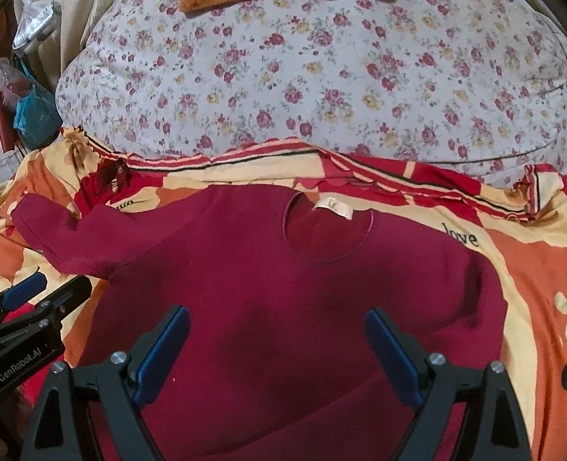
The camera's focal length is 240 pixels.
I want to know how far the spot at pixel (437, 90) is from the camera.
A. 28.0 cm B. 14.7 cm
A.
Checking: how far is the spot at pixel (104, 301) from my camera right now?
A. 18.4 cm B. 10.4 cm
A.
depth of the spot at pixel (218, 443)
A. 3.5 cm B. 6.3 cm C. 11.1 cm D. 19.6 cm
C.
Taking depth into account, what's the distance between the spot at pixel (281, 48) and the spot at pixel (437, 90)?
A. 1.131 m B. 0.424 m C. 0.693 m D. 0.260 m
D.
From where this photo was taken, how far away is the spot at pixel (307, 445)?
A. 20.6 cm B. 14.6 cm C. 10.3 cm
C.
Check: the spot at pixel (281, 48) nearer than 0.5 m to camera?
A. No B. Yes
B.
